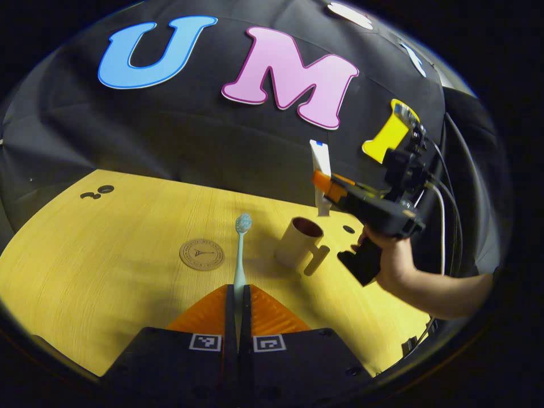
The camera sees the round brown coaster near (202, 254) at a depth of 0.309 m.
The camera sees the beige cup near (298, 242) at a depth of 0.327 m.
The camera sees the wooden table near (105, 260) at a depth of 0.195 m.
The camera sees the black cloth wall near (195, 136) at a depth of 0.438 m.
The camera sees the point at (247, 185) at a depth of 0.588 m.
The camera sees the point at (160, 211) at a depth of 0.374 m.
